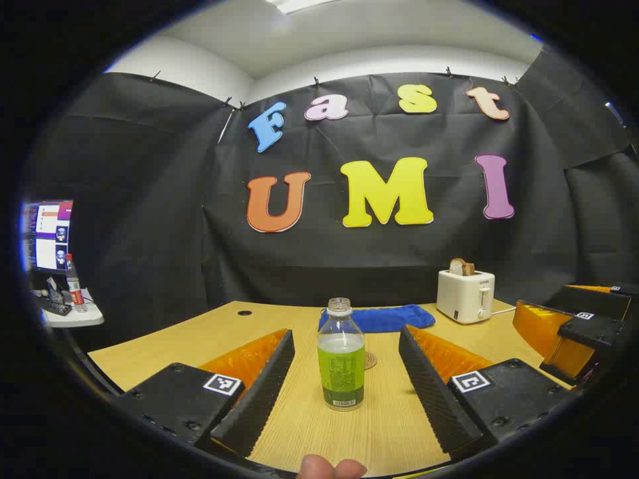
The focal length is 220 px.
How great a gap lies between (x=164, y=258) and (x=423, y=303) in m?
1.053

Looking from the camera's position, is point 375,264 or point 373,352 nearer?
point 373,352

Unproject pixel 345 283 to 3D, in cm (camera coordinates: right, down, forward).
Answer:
(9.0, 17.8, 74.5)

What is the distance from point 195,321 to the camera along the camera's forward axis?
0.545m

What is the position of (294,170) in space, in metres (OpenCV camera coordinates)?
(-0.114, -0.339, 0.879)

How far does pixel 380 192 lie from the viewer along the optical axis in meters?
0.746

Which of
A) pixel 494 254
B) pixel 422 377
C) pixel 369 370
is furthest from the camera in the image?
pixel 494 254

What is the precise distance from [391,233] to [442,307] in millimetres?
342

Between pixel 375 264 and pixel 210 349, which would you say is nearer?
pixel 210 349

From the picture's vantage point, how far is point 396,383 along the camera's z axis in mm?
250

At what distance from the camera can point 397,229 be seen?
0.715 meters

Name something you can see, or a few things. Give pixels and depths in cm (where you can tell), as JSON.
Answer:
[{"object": "small round coaster", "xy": [371, 360], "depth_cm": 33.6}, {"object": "wooden table", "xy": [378, 426]}, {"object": "white toaster", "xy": [465, 296], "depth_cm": 43.9}, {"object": "blue cloth", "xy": [378, 318], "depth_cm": 53.9}, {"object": "monitor", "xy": [48, 233]}, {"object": "clear water bottle", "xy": [340, 362]}]

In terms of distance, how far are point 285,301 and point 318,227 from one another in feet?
1.159

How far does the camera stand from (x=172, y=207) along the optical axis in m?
0.790

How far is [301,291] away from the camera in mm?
791

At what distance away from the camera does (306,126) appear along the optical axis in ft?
2.951

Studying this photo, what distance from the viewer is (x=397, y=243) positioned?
27.98 inches

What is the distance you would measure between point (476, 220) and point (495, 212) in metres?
0.098
